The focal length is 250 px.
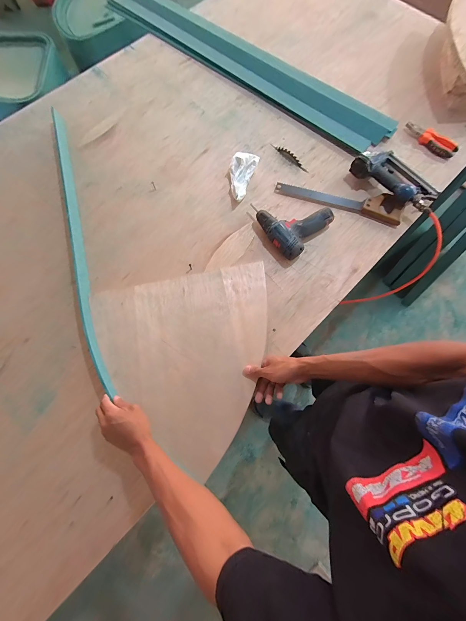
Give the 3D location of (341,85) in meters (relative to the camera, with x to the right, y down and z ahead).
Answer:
(0.415, -0.865, 0.980)

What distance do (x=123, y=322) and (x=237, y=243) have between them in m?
0.372

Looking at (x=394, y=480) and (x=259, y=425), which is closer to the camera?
(x=394, y=480)

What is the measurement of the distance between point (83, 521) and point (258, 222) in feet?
2.679

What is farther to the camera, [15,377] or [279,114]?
[279,114]

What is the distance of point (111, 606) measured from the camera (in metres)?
1.100

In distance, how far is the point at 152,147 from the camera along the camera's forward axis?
2.698 ft

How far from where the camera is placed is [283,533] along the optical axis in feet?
3.907

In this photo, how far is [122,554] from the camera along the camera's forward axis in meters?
1.135

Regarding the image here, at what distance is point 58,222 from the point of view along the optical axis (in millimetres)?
735

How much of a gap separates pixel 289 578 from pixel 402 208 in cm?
85.8

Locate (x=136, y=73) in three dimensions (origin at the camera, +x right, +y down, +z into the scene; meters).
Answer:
(-0.343, -0.845, 0.910)

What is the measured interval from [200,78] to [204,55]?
0.092 meters

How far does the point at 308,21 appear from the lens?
1.013m

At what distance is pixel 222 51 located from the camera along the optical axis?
917 mm

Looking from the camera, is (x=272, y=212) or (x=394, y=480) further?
(x=272, y=212)

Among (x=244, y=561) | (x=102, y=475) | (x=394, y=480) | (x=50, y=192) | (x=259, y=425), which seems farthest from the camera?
(x=259, y=425)

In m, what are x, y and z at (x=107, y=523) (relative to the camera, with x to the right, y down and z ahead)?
(-0.260, 0.443, 0.529)

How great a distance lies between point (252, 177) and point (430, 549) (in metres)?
0.856

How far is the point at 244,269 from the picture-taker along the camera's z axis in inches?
26.23

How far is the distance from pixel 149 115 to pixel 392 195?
0.843 meters

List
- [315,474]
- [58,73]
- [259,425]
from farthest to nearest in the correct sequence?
[58,73]
[259,425]
[315,474]

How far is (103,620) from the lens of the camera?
3.543 feet
